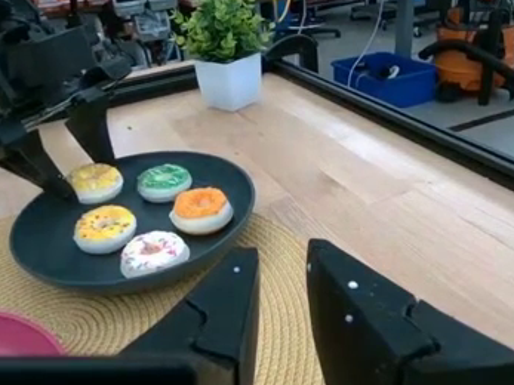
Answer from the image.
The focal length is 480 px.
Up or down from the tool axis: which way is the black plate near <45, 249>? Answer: down
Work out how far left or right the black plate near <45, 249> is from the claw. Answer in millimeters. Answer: 158 mm left
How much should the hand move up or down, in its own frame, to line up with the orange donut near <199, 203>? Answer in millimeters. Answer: 99 mm down
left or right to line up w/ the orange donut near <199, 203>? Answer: left
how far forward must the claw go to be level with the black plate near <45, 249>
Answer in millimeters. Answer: 228 mm
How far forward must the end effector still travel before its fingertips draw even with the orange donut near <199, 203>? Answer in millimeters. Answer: 254 mm
